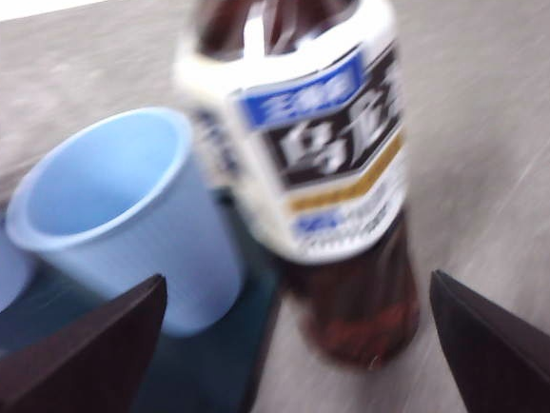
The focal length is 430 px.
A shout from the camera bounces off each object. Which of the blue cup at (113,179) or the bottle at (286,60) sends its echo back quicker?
The bottle.
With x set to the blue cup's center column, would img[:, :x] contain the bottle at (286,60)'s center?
No.
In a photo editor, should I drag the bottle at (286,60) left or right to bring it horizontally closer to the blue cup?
Left.
